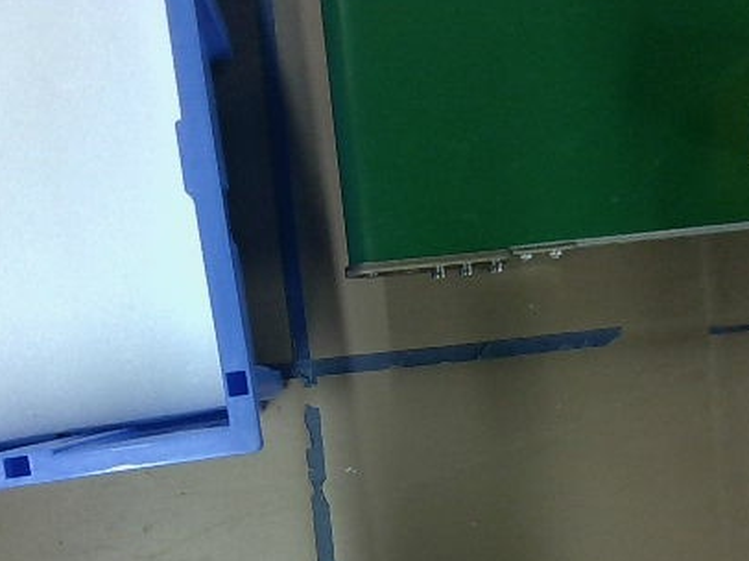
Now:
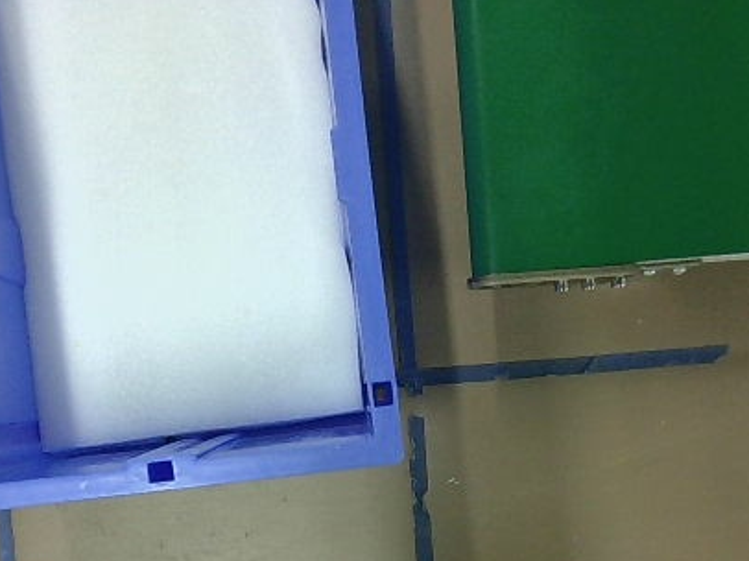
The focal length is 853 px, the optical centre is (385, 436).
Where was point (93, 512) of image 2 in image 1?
out of view
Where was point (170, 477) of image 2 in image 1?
[27, 471]
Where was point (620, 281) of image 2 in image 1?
[498, 266]
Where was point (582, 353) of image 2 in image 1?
[474, 339]
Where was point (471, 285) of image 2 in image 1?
[347, 274]
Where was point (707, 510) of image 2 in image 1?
[605, 492]
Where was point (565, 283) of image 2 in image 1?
[442, 269]
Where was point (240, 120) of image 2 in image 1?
[118, 115]
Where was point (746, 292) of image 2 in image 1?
[636, 274]
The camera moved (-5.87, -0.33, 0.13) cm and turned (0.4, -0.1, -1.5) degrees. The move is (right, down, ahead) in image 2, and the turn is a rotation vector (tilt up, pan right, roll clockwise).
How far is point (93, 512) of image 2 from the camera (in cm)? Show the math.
Same point in image 1: out of view, so can't triangulate
Depth ≈ 49.2 cm
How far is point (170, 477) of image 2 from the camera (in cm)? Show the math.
Same point in image 1: (27, 471)
Lens distortion: small
Without the rotation = (27, 471) rotated by (-0.4, 0.1, 1.5) degrees = (28, 468)
Shift in x = 28 - 170 = -142 px
Pixels from centre = 28 - 385 = -357 px
Depth = (focal length · move right - pixels from centre · move ahead) / shift = (853 · (-5.87) - (-357) · 0.13) / (-142) = (-5007.11 - (-46.41)) / (-142) = -4960.7 / (-142) = 34.9 cm
